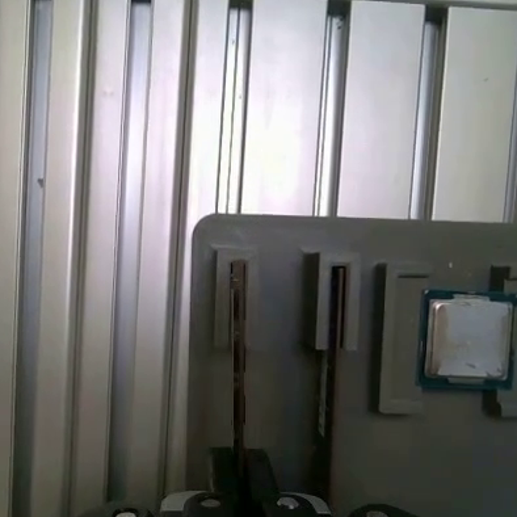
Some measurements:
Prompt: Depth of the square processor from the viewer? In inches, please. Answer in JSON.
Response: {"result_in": 7.7}

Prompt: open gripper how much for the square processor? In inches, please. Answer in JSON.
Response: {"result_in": 1.4}

